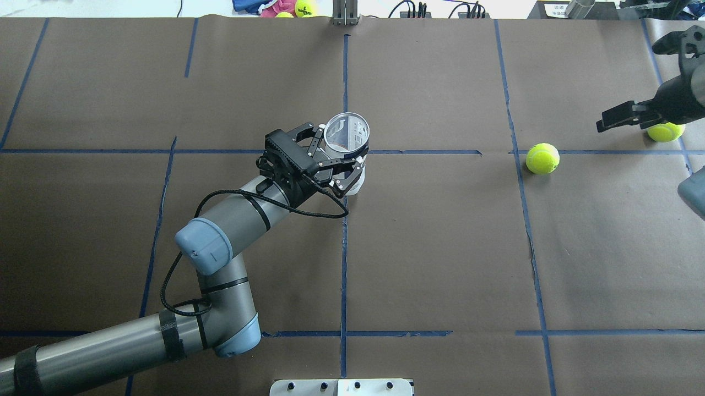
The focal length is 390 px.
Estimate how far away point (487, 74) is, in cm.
98.0
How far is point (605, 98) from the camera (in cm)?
95.4
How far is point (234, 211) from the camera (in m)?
0.529
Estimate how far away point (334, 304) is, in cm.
77.7
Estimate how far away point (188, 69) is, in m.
0.976
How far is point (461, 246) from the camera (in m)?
0.819
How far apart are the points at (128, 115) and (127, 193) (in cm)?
20.7
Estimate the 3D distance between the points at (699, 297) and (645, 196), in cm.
22.6
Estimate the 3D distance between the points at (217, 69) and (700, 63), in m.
0.953
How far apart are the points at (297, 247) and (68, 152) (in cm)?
58.6
